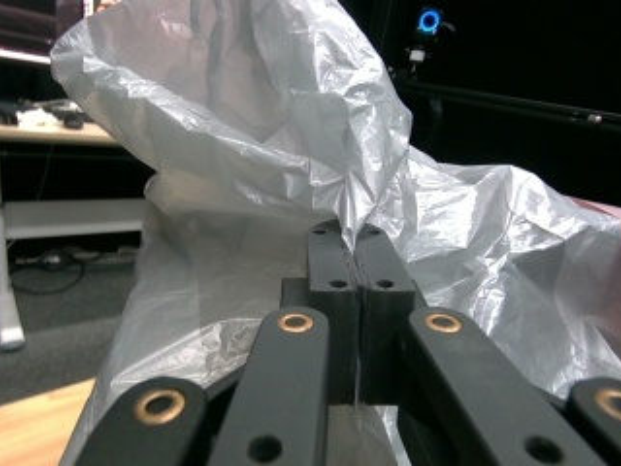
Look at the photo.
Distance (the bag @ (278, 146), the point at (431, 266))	6.5 cm
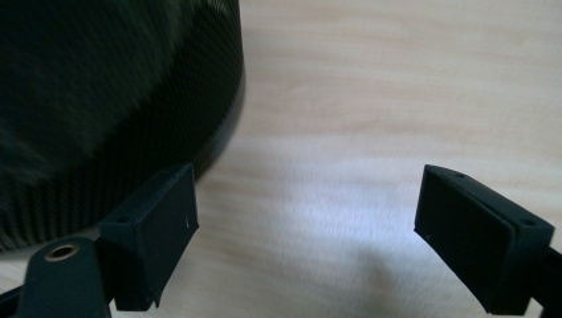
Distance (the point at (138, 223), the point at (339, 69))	15.3 cm
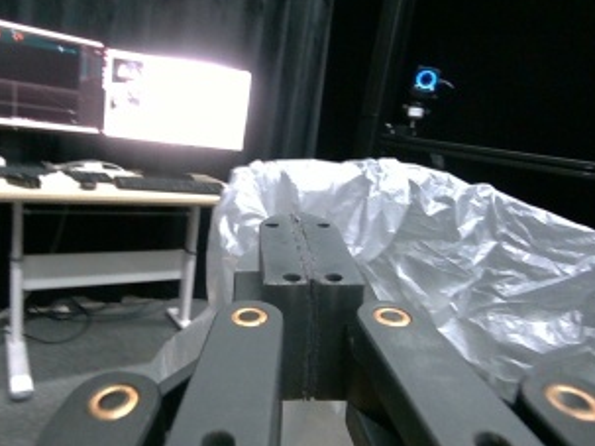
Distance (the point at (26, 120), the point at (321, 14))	158.2 cm
